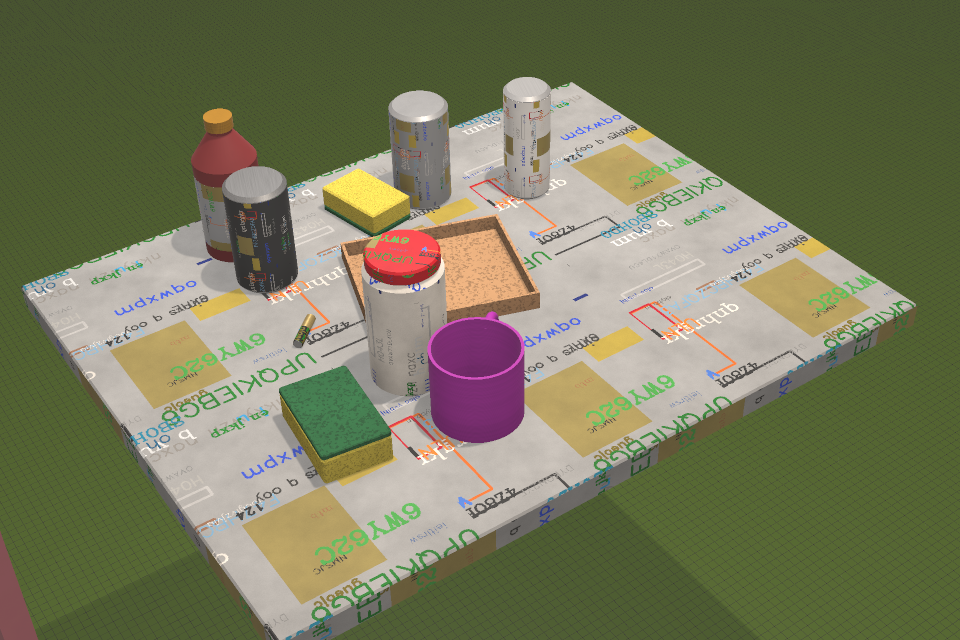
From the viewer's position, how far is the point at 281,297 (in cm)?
145.1

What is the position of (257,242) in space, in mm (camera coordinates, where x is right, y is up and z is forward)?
(-228, 80, 1410)

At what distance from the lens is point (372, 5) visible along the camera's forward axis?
12.202 ft

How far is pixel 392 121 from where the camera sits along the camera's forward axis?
151.4cm

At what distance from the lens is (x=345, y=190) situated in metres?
1.551

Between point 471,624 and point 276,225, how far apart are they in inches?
35.23

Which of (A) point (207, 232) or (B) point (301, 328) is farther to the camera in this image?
(A) point (207, 232)

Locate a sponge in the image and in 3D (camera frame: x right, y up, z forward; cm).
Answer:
[366, 203], at (-12.6, 13.0, 153.0)

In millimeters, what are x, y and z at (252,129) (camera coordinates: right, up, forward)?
(-534, 447, 3225)

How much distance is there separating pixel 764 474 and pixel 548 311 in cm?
101.5

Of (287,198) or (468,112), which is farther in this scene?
(468,112)

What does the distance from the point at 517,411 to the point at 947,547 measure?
3.870ft

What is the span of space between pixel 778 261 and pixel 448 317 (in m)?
0.369

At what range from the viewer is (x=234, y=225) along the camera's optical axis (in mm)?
1406

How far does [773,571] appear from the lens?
2148 mm

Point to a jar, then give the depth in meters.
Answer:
(402,308), 1.250 meters

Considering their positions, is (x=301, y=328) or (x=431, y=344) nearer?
(x=431, y=344)

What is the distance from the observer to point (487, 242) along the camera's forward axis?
151.6 centimetres

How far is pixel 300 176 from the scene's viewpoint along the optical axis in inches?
120.55
